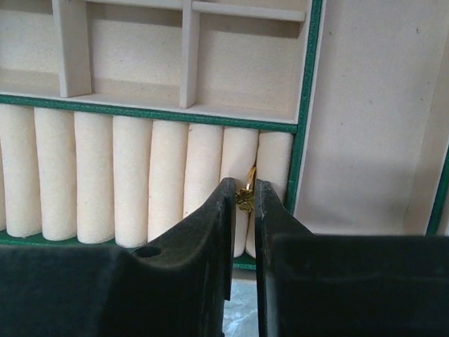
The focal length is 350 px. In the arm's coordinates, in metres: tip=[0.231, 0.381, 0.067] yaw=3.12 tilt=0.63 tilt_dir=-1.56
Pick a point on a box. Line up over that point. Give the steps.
Box: at (369, 35)
Going straight down, the gripper lands at: (250, 176)
Error right in the image: about 0.053 m
Error up in the image: about 0.064 m
Image right, in the arm's axes = (cos(yaw), sin(yaw)) = (cos(3.12), sin(3.12)) = (-1.000, 0.022)
Image up, in the arm's axes = (-sin(yaw), cos(yaw)) = (-0.022, -1.000)
Move = error right * image right + error up * image up = 0.053 * (-1.000, 0.022) + 0.064 * (-0.022, -1.000) = (-0.054, -0.063) m
Target = tip + move = (0.231, 0.381) + (-0.054, -0.063) = (0.177, 0.318) m
Length of the move = sqrt((-0.054)^2 + (-0.063)^2) = 0.083 m
Lined up already (within 0.02 m)? 0.083 >= 0.02, so no
